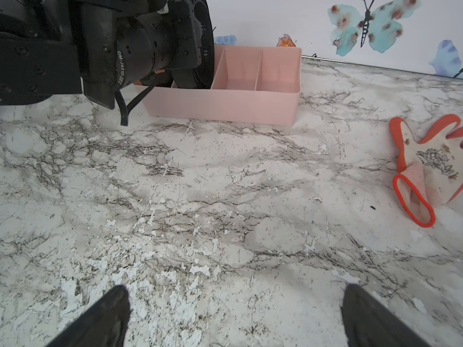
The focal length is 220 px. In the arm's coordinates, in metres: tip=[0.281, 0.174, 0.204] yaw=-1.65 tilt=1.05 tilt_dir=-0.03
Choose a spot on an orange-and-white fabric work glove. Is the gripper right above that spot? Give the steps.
Orange-and-white fabric work glove: at (439, 163)
Going straight down, the gripper lands at: (242, 318)
Gap right in the image ≈ 0.287 m
Gap up in the image ≈ 0.178 m
Image right, in the arm's axes = (cos(yaw), sin(yaw)) = (cos(-1.65), sin(-1.65)) = (-0.079, -0.997)
Image up, in the arm's axes = (-sin(yaw), cos(yaw)) = (0.997, -0.079)
Move = gap right × image right + gap up × image up = 0.287 × (-0.079, -0.997) + 0.178 × (0.997, -0.079) = (0.155, -0.300) m
Target = tip + move = (0.281, 0.174) + (0.155, -0.300) = (0.436, -0.126) m
Distance to move = √(0.155² + (-0.300)²) = 0.338 m
Lined up (within 0.02 m)? 0.338 ≥ 0.02, so no
